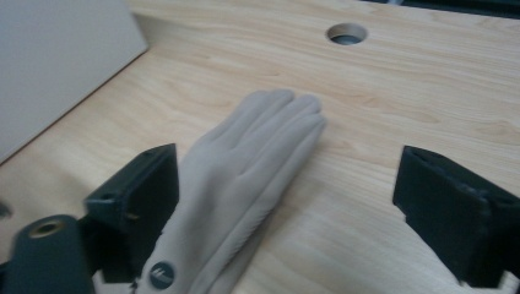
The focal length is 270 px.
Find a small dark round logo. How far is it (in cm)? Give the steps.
Position in the image: (161, 272)
Edge pixels: (150, 276), (173, 276)
Size in pixels = 173 - 150 = 23 px
Physical size ≈ 1.4 cm
Distance = focal length × physical size / size in pixels = 270 × 1.4 / 23 = 16.4 cm
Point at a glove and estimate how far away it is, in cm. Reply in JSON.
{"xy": [240, 164], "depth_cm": 19.6}
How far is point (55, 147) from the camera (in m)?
0.28
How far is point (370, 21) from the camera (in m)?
0.34
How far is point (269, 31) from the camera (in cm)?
35.9
